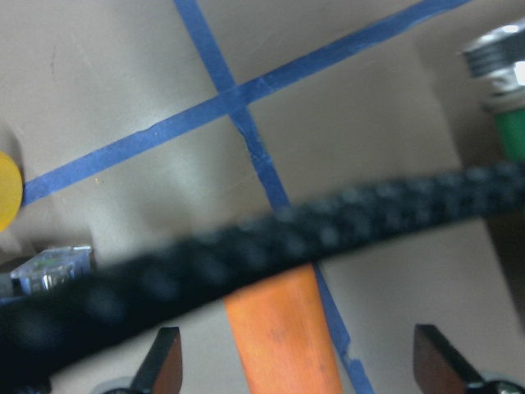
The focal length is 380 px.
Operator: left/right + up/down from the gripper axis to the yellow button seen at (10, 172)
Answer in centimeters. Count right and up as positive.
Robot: -13.3, 6.7
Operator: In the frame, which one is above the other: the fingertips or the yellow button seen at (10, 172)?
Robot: the yellow button seen at (10, 172)
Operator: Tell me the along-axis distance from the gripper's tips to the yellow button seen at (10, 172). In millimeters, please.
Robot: 26
